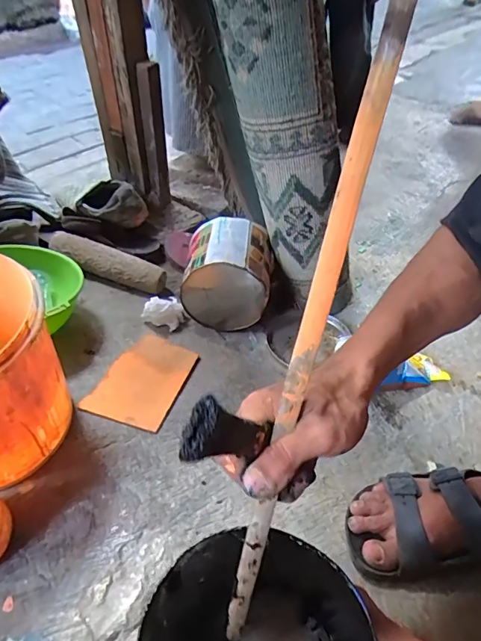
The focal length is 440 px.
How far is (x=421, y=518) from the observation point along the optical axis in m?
0.480

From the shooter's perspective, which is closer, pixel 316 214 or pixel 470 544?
pixel 470 544

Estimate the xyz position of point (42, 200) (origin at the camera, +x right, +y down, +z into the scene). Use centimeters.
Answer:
(-42.8, -26.0, 94.7)

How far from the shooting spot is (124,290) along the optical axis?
32.76 inches

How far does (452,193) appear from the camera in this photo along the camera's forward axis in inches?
44.75

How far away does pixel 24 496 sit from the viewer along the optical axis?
1.647 feet

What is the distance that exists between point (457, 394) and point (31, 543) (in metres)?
0.625

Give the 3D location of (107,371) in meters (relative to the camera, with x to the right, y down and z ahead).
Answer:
(-0.200, 0.077, 0.657)

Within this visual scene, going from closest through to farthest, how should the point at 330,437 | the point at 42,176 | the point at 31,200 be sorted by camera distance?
the point at 330,437 → the point at 31,200 → the point at 42,176

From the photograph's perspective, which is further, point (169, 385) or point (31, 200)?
point (31, 200)

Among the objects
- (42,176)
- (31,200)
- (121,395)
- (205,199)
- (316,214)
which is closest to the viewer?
(121,395)

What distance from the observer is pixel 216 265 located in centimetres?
69.3

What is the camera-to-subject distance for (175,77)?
3.343 ft

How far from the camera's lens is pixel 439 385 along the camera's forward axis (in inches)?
27.76

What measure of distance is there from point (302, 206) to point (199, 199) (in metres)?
0.409

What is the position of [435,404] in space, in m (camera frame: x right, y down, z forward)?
(0.305, 0.131, 0.683)

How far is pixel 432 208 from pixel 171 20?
0.763 meters

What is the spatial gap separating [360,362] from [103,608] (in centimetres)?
35.2

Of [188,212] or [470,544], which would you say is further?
[188,212]

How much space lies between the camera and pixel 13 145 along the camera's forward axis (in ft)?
4.543

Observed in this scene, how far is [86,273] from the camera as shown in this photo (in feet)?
2.757

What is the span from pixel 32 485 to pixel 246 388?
1.030 feet

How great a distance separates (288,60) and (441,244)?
339mm
